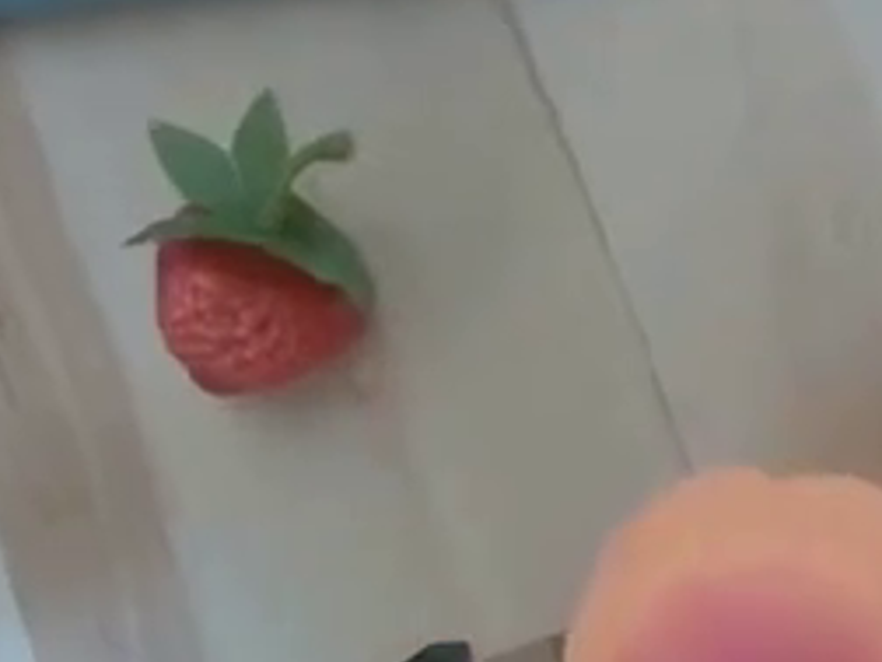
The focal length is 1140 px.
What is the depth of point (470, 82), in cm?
18.5
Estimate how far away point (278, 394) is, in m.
0.198
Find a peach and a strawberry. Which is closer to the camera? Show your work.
Peach: at (778, 600), depth ≈ 13.0 cm
Strawberry: at (264, 281), depth ≈ 16.7 cm
Depths: 13.0 < 16.7
Closer to the camera: peach
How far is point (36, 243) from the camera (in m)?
0.214
